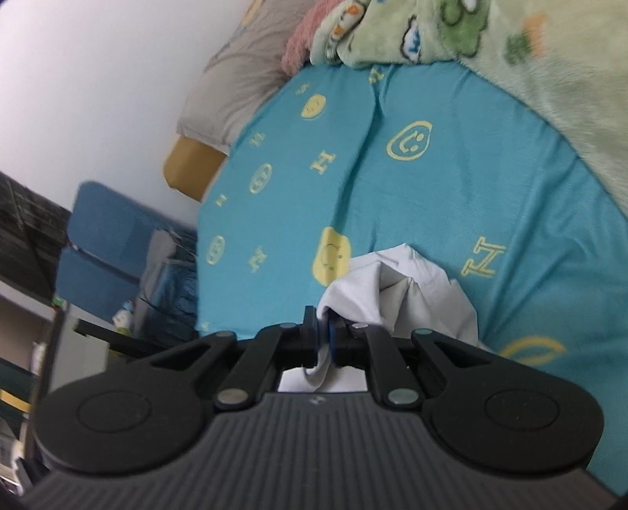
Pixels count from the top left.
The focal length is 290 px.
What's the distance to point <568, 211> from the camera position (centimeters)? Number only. 17.9
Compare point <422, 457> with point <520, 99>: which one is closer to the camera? point <422, 457>
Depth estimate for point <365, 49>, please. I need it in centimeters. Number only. 44.4
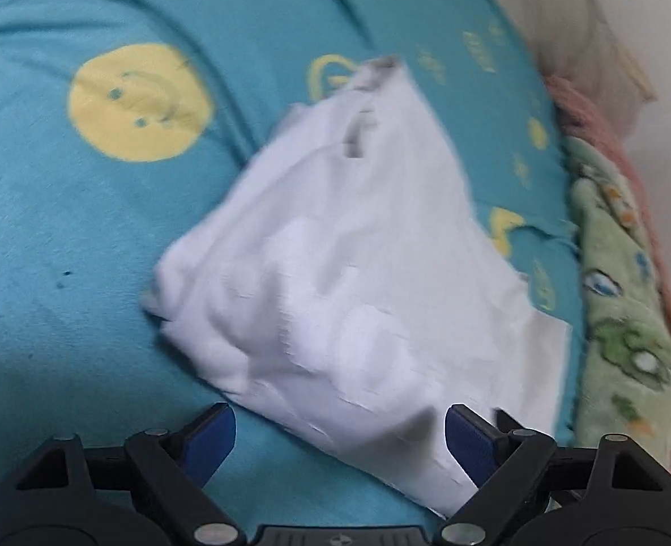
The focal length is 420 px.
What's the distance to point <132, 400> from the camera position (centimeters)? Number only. 14.0
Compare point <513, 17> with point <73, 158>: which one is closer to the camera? point <73, 158>
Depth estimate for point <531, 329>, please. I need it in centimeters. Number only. 32.6
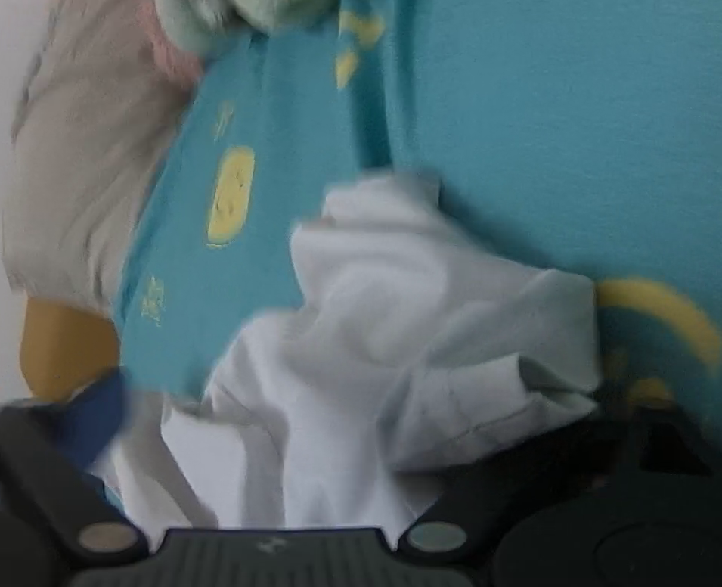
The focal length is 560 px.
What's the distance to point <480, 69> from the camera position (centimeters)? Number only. 15.7
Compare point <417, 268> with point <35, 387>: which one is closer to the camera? point <417, 268>
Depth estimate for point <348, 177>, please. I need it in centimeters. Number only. 21.7
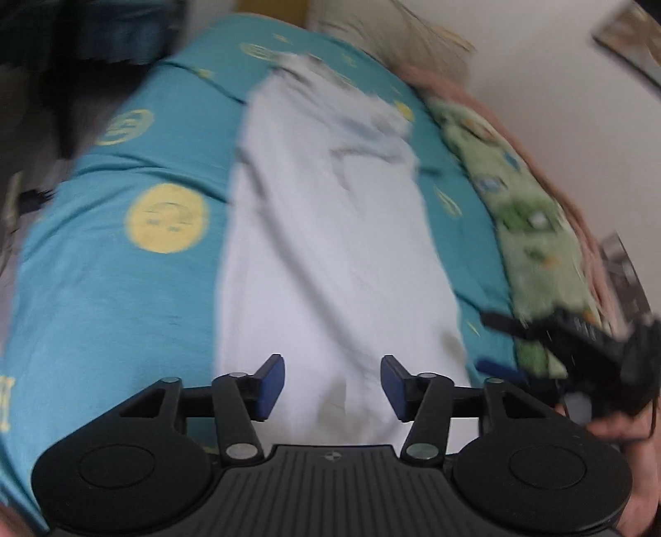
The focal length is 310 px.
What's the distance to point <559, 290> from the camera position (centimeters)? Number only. 42.2
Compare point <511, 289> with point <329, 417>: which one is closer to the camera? point <329, 417>
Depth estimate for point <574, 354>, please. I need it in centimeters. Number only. 18.1
